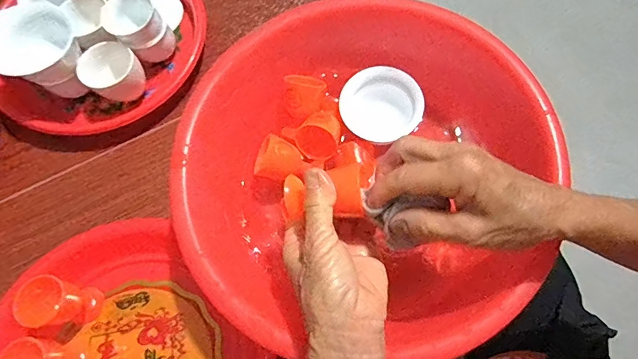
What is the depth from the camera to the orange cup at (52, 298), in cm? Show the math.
Opposite edges: (11, 304), (103, 294)
Real size parallel to the image plane ≈ 8.2 cm
Size in the image = √((103 - 11)² + (304 - 294)²) = 93 px
Focal length ≈ 410 px
Depth = focal length · real size / size in the image = 410 · 8.2 / 93 = 36.2 cm
